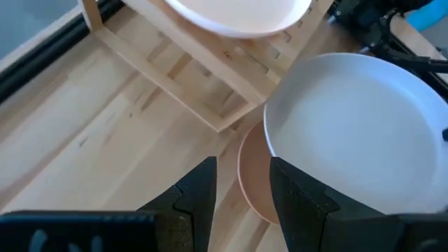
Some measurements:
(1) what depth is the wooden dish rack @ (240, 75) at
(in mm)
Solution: about 216 mm
